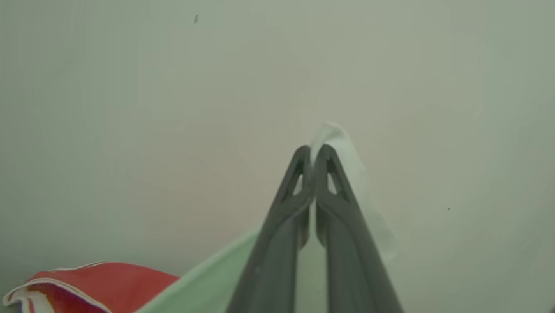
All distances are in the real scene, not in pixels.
point <246, 29> / point <136, 32> distance	11.8 centimetres
shallower of point <34, 246> and point <13, 69>	point <13, 69>
closer: point <246, 29> or point <282, 133>	point <246, 29>
Euclidean point <73, 222>–point <13, 69>	17.0 centimetres
point <73, 222> z-depth	37.1 centimetres
point <213, 44> → point <282, 133> length	14.3 centimetres
